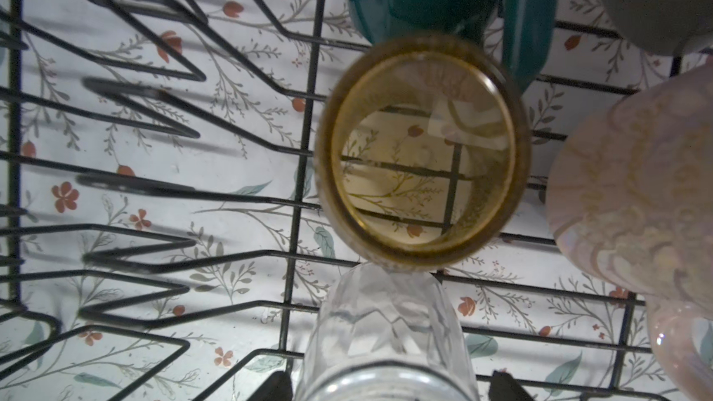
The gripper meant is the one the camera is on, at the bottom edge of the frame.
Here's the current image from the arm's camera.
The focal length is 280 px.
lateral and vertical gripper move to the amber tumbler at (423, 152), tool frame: 1.8cm right, 5.4cm up
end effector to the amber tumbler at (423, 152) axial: 10.6cm
